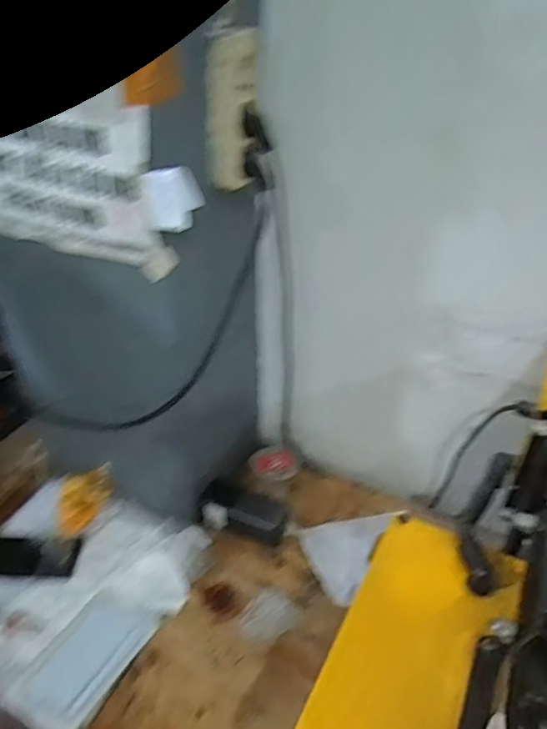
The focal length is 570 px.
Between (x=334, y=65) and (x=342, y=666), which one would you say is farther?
(x=334, y=65)

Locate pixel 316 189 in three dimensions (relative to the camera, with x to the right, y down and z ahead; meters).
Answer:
(0.059, -0.241, 0.779)

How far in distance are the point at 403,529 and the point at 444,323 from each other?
0.30 metres

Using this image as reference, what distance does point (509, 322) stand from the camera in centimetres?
77.8

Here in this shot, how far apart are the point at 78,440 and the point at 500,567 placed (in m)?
0.63

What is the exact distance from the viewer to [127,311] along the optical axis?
2.386ft

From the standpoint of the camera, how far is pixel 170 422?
83.4 centimetres

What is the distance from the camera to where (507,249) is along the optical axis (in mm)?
757

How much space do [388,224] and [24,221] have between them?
1.535 feet

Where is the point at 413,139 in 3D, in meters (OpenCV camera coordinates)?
(0.179, -0.287, 0.723)

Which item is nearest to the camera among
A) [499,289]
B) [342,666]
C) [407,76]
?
[342,666]

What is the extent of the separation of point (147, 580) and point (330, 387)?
39.4 centimetres

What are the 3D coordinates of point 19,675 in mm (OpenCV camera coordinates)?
(-305, 373, 679)

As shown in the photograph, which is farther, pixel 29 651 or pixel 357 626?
pixel 29 651

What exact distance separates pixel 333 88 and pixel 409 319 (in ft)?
1.07

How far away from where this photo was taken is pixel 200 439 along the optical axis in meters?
0.86

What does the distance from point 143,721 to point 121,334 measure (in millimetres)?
471

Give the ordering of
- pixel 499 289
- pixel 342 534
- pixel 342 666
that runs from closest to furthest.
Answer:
pixel 342 666 → pixel 499 289 → pixel 342 534

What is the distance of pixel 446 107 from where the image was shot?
2.271ft

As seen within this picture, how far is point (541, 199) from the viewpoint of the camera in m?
0.71

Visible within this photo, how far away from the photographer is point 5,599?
77.8 cm

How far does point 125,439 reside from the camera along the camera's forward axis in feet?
2.78

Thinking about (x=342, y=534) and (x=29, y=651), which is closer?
(x=29, y=651)
